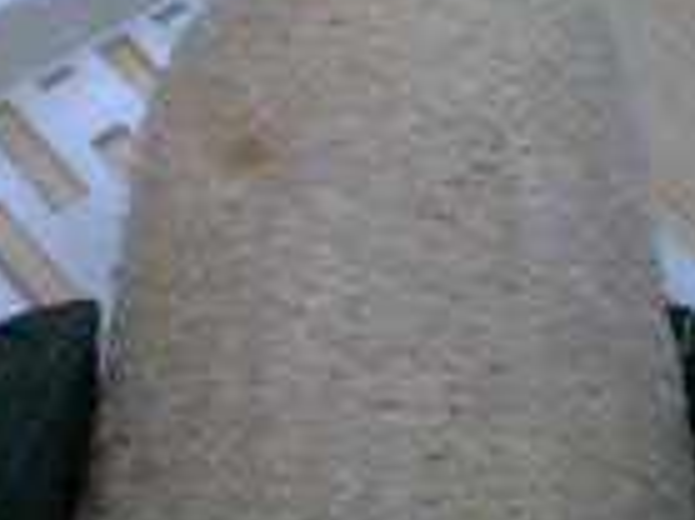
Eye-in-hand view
From where the picture was taken, the beige loofah sponge near <387, 452> is about 6 cm away.
Looking through the camera, the point at <277, 117> is about 7 cm away.
From the viewpoint of this photo, the point at <492, 422> is 6 cm away.
The z-distance from the camera to the point at <512, 117> is 7 cm.
The vector from the point at <492, 422> to the point at <37, 442> has a length of 3 cm.
